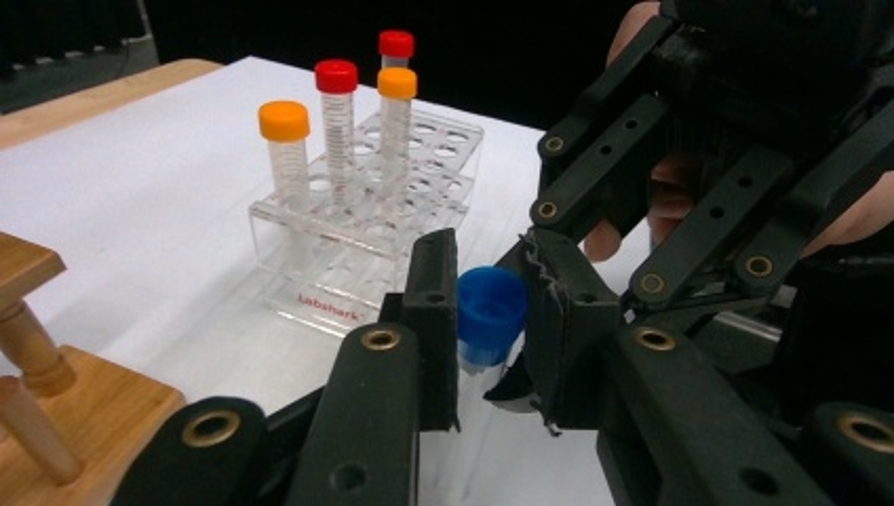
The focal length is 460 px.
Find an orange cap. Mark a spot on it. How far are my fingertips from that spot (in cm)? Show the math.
Where the fingertips would meet: at (485, 284), depth ≈ 11.4 cm
Orange cap: at (283, 121), depth ≈ 19.5 cm
Ahead = object depth − fingertip depth = 19.5 − 11.4 = 8.1 cm
Right of the fingertips ≈ -7.9 cm
Down from the fingertips ≈ -6.4 cm
Distance = √(ahead² + right² + down²) = √(8.1² + (-7.9)² + (-6.4)²) = 13.0 cm
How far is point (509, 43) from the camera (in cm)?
89.2
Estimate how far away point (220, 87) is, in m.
0.493
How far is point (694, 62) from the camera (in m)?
0.126
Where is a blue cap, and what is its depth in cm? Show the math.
Position in the image: (492, 289)
Edges: (492, 268), (492, 363)
Apparent size = 363 − 268 = 95 px
Actual size ≈ 2.0 cm
Depth = focal length × actual size / apparent size = 460 × 2.0 / 95 = 9.7 cm
